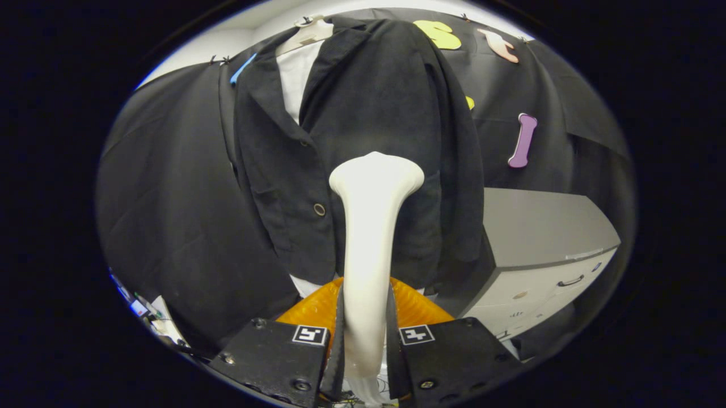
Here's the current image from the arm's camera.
Query: Camera-to-dark jacket located at (363, 130) range (inches)? Number only.
Result: 8.8
Query: Pixel (234, 278) vs pixel (259, 283), which is nearer the lens?
Result: pixel (234, 278)
Query: So which is further, pixel (455, 160) or pixel (291, 217)?
Result: pixel (291, 217)
Query: How much distance separates the camera from pixel (420, 192) (inches)? Number only.
Result: 9.2
Query: I'd like the distance from the camera to pixel (357, 86). (in inches) Number only.
Result: 7.8
Query: Looking at this photo, what's the depth of pixel (451, 88) (inches)? Number only.
Result: 7.5
